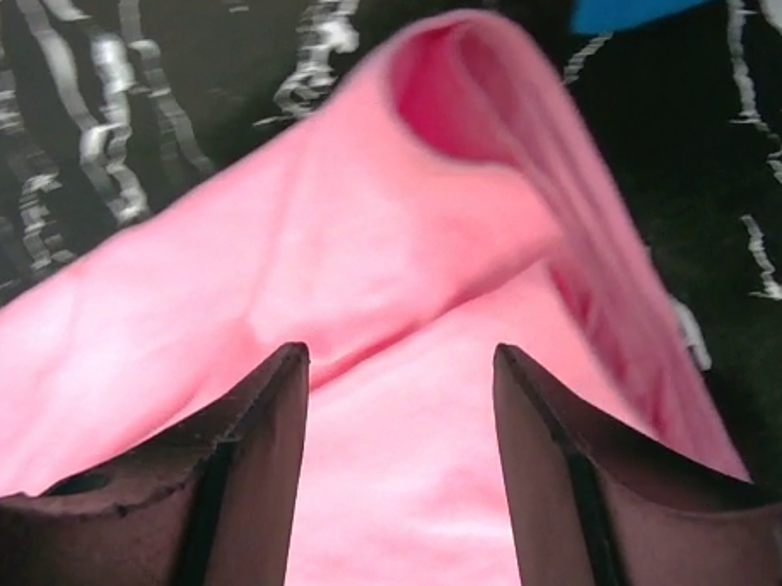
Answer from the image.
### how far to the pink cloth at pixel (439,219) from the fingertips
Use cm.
~7.1 centimetres

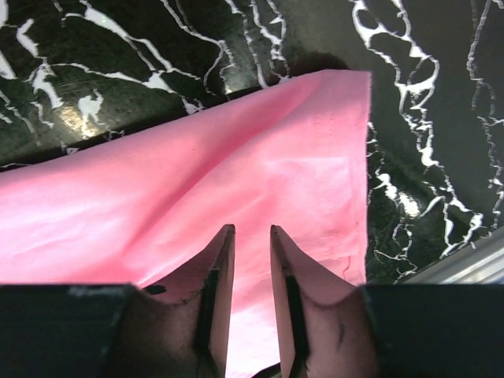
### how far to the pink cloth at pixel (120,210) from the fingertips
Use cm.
~8.0 centimetres

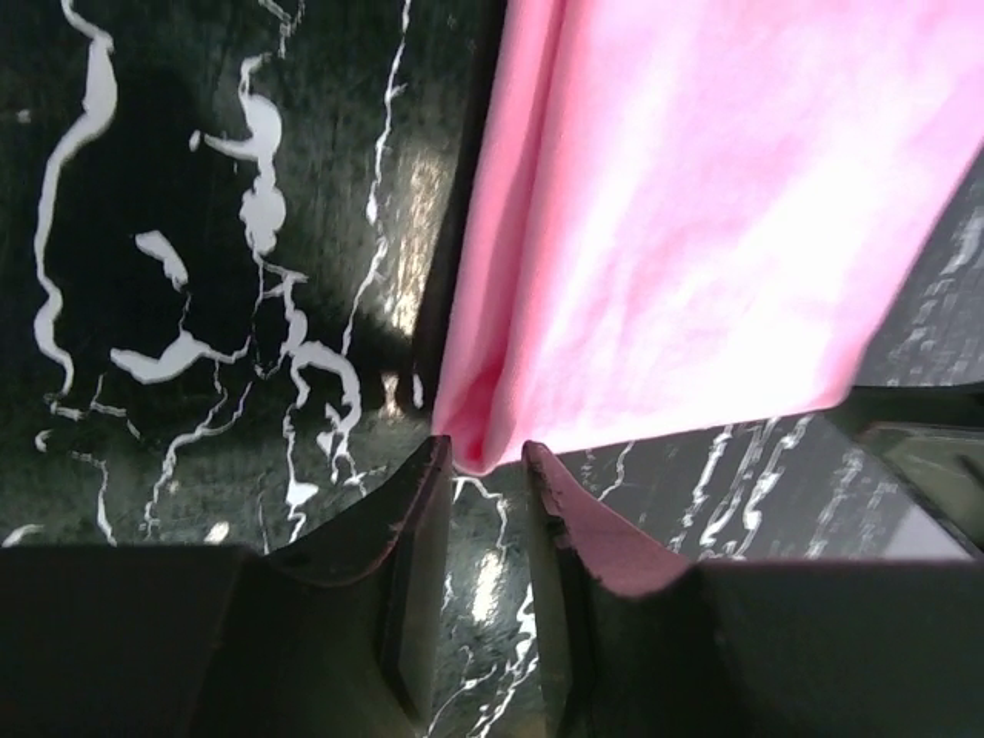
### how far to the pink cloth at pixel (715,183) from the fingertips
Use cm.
~9.4 centimetres

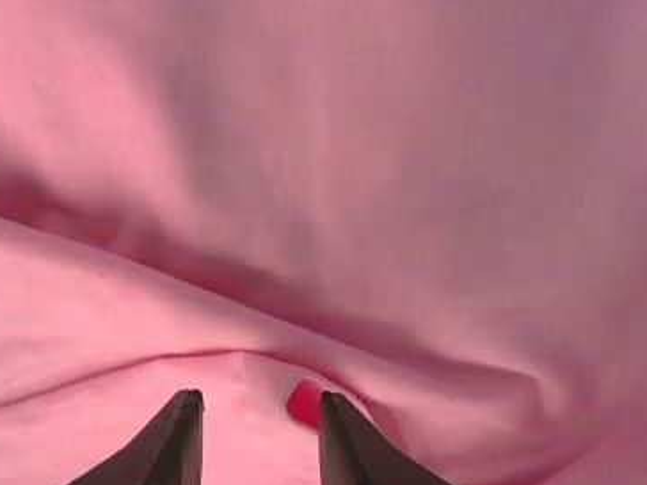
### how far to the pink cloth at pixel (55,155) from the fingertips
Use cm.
~8.2 centimetres

